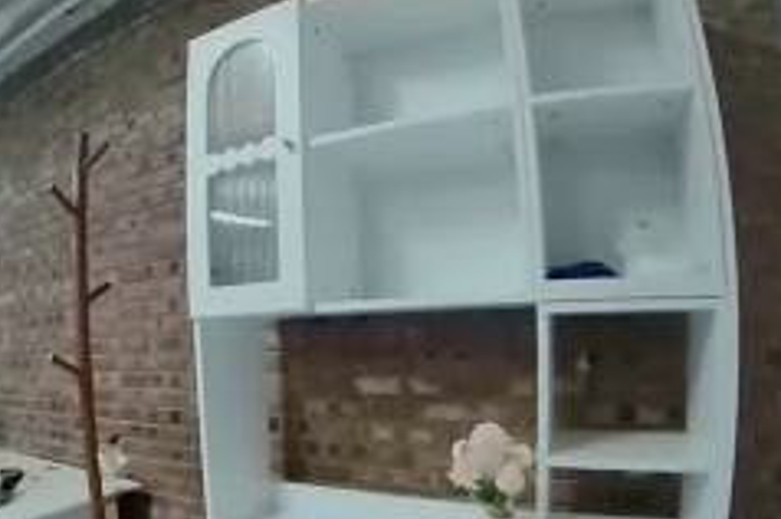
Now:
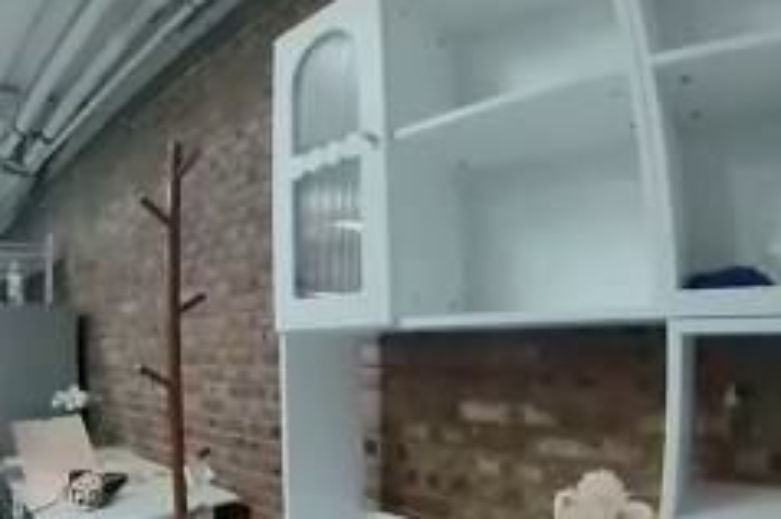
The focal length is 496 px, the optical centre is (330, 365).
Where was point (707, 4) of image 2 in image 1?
[575, 46]
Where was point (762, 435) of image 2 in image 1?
[609, 392]
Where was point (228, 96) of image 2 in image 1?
[118, 86]
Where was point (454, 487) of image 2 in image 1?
[353, 454]
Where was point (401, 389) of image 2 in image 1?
[301, 369]
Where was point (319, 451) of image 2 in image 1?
[232, 431]
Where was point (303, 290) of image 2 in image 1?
[218, 280]
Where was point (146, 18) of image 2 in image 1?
[35, 0]
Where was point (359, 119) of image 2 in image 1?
[275, 125]
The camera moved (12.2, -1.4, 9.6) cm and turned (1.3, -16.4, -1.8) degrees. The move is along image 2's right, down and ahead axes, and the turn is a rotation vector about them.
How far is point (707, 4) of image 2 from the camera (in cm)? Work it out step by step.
Same point in image 1: (575, 46)
Lens distortion: too large to triangulate
Estimated depth ≈ 60.5 cm
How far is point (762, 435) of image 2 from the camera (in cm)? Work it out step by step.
Same point in image 1: (609, 392)
Lens distortion: too large to triangulate
Estimated depth ≈ 66.4 cm
